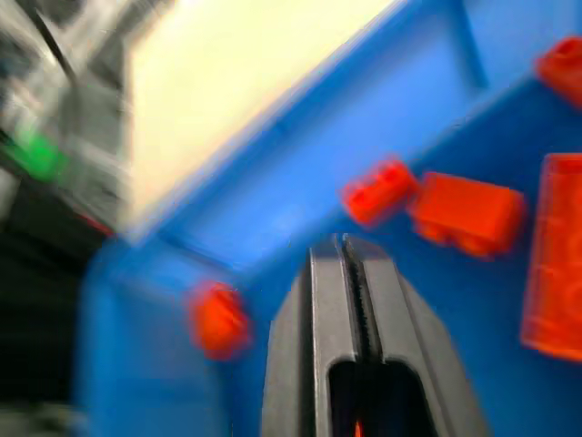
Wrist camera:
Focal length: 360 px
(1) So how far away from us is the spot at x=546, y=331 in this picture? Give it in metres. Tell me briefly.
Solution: Depth: 0.105 m.
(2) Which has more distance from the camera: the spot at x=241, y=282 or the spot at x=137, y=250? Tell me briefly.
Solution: The spot at x=241, y=282 is more distant.
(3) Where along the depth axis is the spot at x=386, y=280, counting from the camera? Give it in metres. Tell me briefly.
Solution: Close to 0.071 m.
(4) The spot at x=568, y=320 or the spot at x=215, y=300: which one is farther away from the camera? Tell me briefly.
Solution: I'd go with the spot at x=215, y=300.
